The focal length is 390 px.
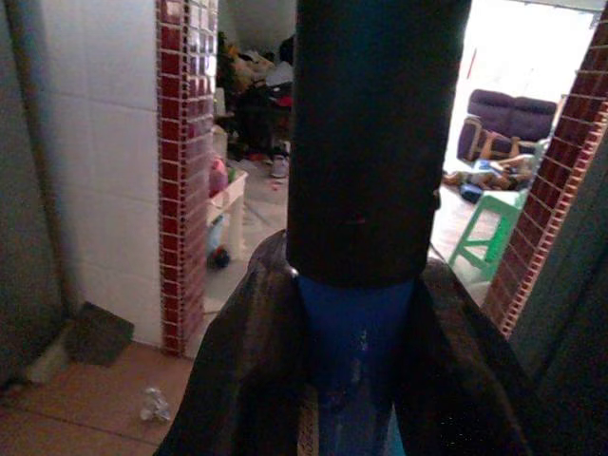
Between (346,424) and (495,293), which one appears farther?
(495,293)

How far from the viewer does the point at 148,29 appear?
84.5 cm

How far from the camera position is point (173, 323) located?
1130 mm

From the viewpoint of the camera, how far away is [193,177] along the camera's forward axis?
1.00 metres

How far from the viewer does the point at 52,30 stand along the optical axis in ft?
2.94

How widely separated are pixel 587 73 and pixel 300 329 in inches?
41.72

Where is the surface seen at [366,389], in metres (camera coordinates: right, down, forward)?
(0.012, 0.032, 0.075)

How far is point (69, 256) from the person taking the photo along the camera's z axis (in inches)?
44.22

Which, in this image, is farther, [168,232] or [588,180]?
[168,232]

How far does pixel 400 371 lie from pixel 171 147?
93.8cm

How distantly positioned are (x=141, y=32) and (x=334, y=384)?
96.8 centimetres

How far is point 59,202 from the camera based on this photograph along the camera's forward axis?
3.489 ft

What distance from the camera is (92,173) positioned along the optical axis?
1009 mm

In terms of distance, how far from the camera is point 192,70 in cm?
88.4

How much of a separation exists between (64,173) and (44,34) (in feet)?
1.08

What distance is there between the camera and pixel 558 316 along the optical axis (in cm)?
91.5

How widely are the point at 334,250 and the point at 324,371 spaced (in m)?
0.03

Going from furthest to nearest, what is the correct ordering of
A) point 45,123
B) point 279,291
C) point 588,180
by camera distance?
point 45,123 > point 588,180 > point 279,291

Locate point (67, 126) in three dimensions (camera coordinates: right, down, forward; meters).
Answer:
(-0.593, -0.241, 0.975)

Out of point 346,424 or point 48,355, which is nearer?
point 346,424

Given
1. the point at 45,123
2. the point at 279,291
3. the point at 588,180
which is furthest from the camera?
the point at 45,123

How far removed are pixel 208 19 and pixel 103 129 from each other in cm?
37.1

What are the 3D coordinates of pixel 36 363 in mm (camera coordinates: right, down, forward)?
(-702, 370, 1020)
